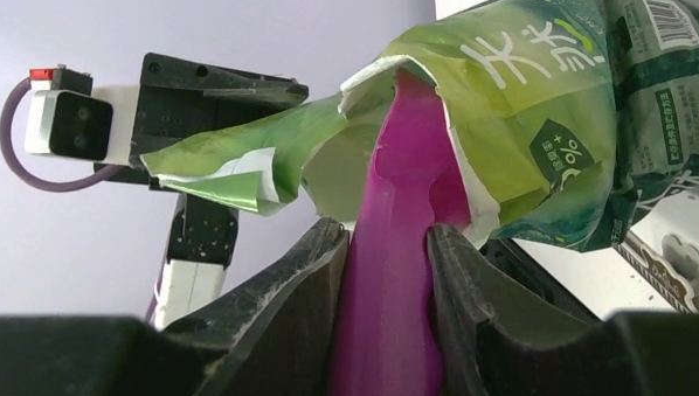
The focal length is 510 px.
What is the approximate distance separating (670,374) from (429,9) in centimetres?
81.4

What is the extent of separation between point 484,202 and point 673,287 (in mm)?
220

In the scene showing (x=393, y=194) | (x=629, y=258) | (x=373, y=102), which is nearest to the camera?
(x=393, y=194)

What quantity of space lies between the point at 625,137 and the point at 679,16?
75mm

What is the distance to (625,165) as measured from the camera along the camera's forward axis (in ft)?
0.804

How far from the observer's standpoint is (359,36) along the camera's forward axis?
0.776 m

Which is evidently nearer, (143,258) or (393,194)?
(393,194)

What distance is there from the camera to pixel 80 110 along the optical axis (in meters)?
0.342

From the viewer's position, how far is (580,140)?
19.7 centimetres

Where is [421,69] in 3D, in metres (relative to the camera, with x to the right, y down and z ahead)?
(0.029, -0.052, 0.200)

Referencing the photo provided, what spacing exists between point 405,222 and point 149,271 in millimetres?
804

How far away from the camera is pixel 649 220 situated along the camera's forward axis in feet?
1.086

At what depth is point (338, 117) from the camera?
22.1cm

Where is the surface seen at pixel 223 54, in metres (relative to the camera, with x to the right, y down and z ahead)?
(-0.186, -0.216, 0.761)

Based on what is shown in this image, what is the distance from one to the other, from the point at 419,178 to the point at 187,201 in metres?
0.338

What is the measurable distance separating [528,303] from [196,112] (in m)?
0.306

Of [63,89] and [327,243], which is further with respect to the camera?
[63,89]

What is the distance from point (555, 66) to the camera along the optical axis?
205mm

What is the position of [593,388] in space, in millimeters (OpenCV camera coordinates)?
(18, 14, 37)

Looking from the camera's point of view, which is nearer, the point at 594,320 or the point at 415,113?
the point at 415,113

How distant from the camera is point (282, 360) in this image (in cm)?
6.9

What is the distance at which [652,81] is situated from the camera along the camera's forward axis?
0.796ft

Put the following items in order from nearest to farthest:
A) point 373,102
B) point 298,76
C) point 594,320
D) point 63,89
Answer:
point 373,102, point 63,89, point 594,320, point 298,76
